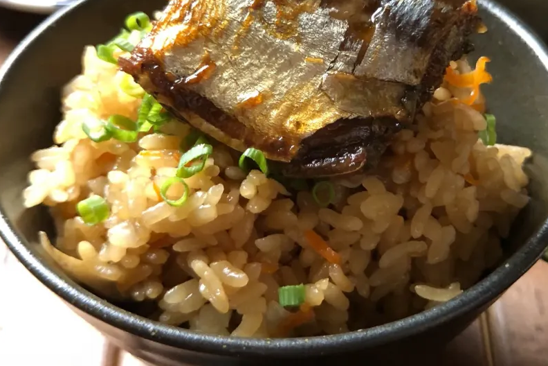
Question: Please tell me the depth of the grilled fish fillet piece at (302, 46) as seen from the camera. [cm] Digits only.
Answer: 20.8

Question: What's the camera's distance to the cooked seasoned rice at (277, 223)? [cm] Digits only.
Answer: 20.7

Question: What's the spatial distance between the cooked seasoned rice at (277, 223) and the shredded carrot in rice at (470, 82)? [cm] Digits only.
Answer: 5.0

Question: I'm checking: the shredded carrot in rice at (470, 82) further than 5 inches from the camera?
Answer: yes

